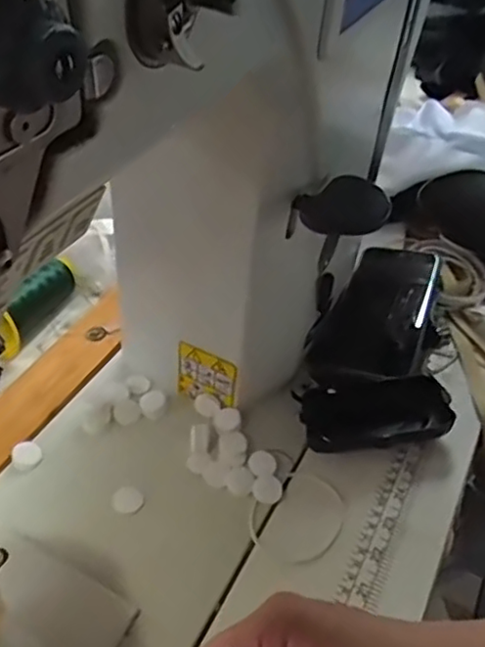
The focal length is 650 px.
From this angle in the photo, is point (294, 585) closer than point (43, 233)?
No

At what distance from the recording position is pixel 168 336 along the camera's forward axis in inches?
19.25

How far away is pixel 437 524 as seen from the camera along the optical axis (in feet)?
1.47

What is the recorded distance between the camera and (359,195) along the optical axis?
390 millimetres

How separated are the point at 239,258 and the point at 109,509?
0.19 meters

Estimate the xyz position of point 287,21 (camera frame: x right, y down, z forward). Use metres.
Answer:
(0.019, -0.127, 0.266)

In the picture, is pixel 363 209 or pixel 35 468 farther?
pixel 35 468

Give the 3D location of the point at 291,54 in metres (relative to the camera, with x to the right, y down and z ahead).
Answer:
(0.022, -0.122, 0.288)

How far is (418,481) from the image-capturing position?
47.2 centimetres

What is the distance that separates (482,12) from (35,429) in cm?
82.6

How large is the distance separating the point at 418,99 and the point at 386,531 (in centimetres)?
70.0

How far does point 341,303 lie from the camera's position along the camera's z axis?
0.75 metres

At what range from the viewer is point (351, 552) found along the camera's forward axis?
43.6 cm

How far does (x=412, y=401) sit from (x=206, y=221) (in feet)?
0.76

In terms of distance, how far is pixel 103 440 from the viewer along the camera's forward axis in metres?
0.49

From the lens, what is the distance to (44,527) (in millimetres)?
436

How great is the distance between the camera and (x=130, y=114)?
0.645 ft

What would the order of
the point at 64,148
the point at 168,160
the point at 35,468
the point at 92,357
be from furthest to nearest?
the point at 92,357 > the point at 35,468 > the point at 168,160 > the point at 64,148

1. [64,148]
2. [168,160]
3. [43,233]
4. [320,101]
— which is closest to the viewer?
[64,148]

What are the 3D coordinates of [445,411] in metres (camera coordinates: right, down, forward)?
(0.152, 0.065, 0.489)

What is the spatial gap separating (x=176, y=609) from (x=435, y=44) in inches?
34.41

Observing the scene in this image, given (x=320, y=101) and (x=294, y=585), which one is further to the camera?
(x=294, y=585)

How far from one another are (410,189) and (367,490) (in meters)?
0.34
